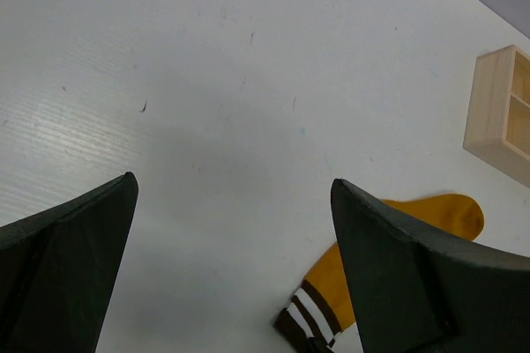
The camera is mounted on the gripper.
What is the current distance between the fingertips and the striped cuff? [mm] Use a full sentence.
Answer: The distance from the fingertips to the striped cuff is 280 mm.
